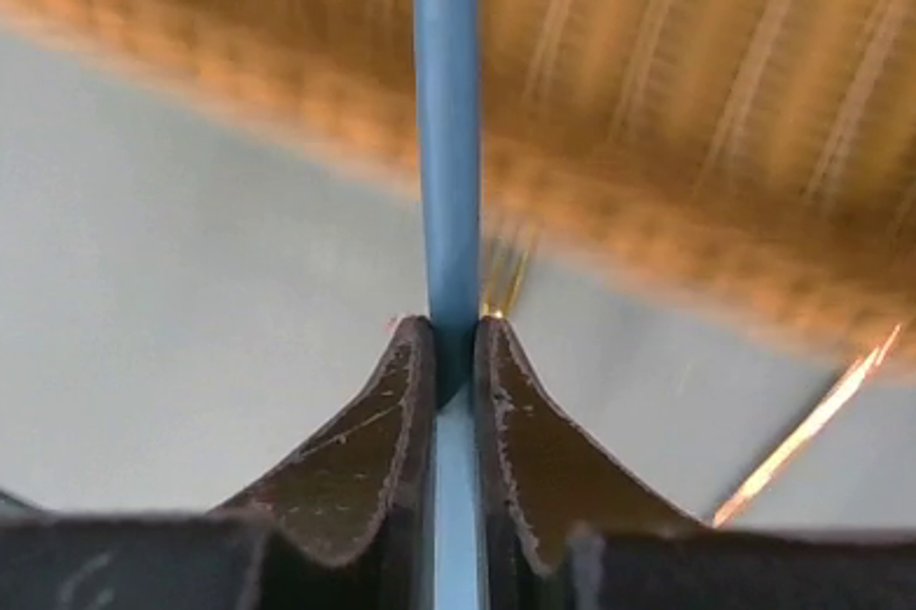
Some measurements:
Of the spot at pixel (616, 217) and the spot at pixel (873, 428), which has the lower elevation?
It's the spot at pixel (873, 428).

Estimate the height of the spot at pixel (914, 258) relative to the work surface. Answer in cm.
Its height is 1.6 centimeters.

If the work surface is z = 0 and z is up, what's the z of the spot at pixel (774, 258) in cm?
It's 3.7 centimeters up.

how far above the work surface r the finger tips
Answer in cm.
The drop is 14.2 centimeters.

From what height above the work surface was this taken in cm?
The camera is at 27.6 centimeters.

